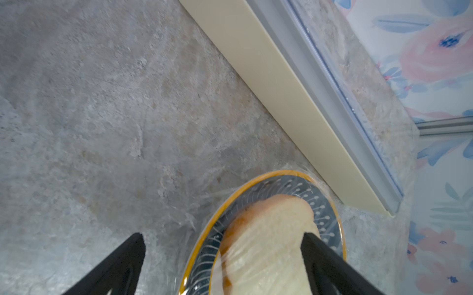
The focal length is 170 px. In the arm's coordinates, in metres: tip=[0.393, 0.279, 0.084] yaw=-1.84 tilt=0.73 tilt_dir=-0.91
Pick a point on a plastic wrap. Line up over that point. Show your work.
Plastic wrap: pixel (204, 279)
Going straight down, the gripper lands at: (191, 210)
Error right in the image ~ 0.002 m
Error up in the image ~ -0.042 m
Image right, in the arm's axes = (cos(yaw), sin(yaw)) = (cos(-1.84), sin(-1.84)) = (-0.266, -0.964)
Image up, in the arm's axes = (-sin(yaw), cos(yaw)) = (0.964, -0.266)
Move = error right * image right + error up * image up = 0.002 * (-0.266, -0.964) + (-0.042) * (0.964, -0.266) = (-0.041, 0.009) m
New position = tip + move = (0.393, 0.279) + (-0.041, 0.009) = (0.352, 0.288) m
Length of the move = sqrt((-0.041)**2 + 0.009**2) = 0.042 m
Lined up before the move (within 0.02 m)? 0.042 >= 0.02, so no
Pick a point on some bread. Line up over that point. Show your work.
Bread: pixel (263, 267)
Going straight down, the gripper lands at: (191, 210)
Error right in the image ~ 0.052 m
Error up in the image ~ -0.042 m
Image right, in the arm's axes = (cos(yaw), sin(yaw)) = (cos(-1.84), sin(-1.84)) = (-0.266, -0.964)
Image up, in the arm's axes = (-sin(yaw), cos(yaw)) = (0.964, -0.266)
Move = error right * image right + error up * image up = 0.052 * (-0.266, -0.964) + (-0.042) * (0.964, -0.266) = (-0.054, -0.039) m
New position = tip + move = (0.393, 0.279) + (-0.054, -0.039) = (0.339, 0.240) m
Length of the move = sqrt((-0.054)**2 + (-0.039)**2) = 0.067 m
Lined up before the move (within 0.02 m)? 0.067 >= 0.02, so no
